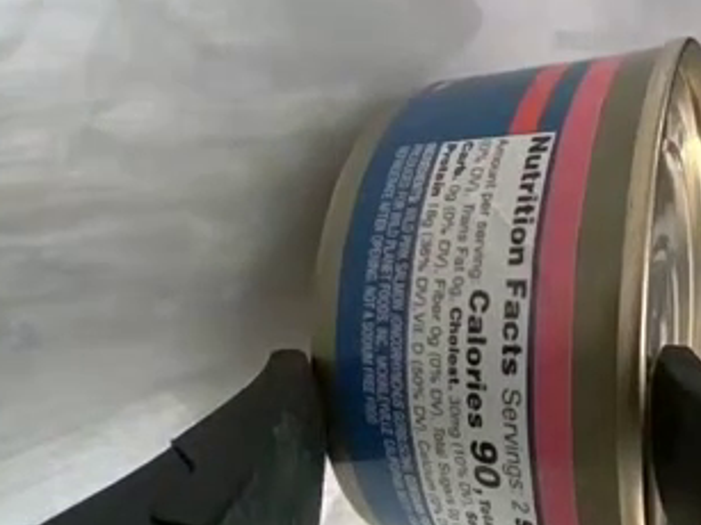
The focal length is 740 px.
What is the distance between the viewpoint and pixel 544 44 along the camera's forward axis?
0.601 feet

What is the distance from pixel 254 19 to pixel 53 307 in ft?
0.169

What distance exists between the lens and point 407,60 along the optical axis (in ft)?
0.476

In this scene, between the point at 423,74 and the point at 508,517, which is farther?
the point at 423,74

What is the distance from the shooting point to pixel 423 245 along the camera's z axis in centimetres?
10.1

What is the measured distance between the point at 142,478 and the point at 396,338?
0.041 metres

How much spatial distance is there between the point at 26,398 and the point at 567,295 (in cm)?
7.3

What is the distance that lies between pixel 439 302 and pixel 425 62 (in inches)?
2.73

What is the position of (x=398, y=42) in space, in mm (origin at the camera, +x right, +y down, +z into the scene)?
(9, -42, 141)

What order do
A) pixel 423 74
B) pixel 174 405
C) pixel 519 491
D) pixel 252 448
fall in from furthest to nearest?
1. pixel 423 74
2. pixel 174 405
3. pixel 519 491
4. pixel 252 448

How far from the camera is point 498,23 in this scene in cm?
16.6

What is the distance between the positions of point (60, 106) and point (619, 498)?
85mm

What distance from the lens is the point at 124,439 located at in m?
0.117

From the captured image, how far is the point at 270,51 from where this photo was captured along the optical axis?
11.9 centimetres

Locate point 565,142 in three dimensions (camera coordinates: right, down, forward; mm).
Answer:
(28, -16, 95)

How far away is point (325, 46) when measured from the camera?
128 millimetres

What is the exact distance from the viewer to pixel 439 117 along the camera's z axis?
0.114 meters

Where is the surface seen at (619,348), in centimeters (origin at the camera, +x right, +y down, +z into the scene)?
(3.2, 1.0, 8.6)

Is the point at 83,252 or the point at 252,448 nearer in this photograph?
the point at 252,448

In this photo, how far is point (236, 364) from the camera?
0.428ft

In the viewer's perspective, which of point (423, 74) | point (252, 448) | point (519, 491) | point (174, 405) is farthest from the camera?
point (423, 74)

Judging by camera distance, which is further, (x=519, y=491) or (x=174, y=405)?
(x=174, y=405)

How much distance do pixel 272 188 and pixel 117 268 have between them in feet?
0.100
